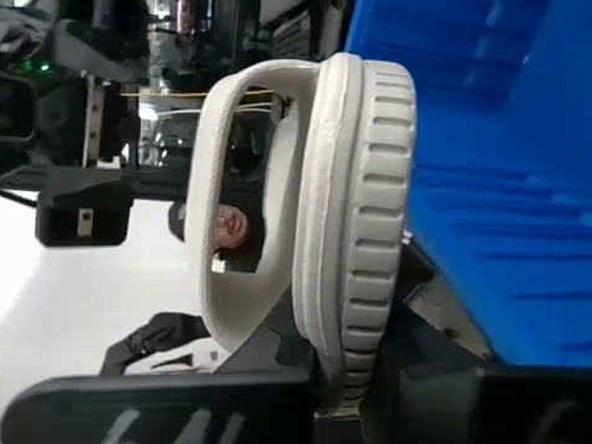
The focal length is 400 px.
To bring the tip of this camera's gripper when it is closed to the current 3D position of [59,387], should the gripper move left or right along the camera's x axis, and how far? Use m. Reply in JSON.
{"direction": "left", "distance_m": 0.032}

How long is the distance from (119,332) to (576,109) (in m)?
3.016

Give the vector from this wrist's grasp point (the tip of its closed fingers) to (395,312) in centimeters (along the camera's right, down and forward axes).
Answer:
(0.9, 0.0, -3.0)

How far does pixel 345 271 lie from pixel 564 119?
0.406 metres

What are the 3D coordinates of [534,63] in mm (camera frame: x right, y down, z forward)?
(247, -164, 410)

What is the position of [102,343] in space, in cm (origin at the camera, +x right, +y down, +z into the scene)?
(-132.9, 83.6, 273.8)

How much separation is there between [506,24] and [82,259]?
11.063 ft

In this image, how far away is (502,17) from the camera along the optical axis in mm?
393

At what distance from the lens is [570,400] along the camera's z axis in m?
0.036

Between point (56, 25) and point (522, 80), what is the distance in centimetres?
42.7

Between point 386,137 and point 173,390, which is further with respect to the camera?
point 386,137

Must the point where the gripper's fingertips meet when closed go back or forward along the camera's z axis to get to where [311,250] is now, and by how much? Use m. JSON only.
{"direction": "back", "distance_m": 0.040}

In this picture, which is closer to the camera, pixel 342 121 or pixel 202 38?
pixel 342 121

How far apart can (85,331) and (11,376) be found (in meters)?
0.476

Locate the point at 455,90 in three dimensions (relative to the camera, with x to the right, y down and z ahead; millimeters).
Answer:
(166, -137, 416)

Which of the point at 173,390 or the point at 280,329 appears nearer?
the point at 173,390

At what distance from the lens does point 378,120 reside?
70 mm

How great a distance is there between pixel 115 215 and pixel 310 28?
82.9 cm

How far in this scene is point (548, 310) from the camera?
189mm

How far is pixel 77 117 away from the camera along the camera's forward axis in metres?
0.254

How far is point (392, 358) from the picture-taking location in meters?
0.064

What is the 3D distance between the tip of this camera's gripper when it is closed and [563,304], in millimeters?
148

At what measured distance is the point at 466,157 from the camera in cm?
36.0

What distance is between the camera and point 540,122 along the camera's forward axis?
0.398m

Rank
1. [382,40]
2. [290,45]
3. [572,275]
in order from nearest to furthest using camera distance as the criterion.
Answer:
[572,275], [382,40], [290,45]

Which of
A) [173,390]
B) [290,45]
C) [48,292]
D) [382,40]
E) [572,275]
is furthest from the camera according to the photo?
[48,292]

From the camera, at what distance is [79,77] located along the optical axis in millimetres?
251
